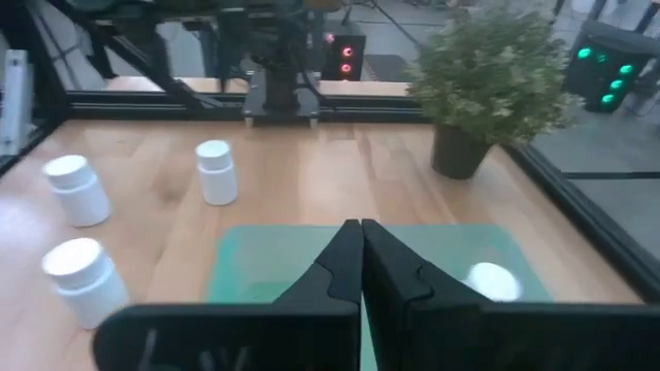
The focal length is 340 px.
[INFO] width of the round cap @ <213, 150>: 3.5 centimeters
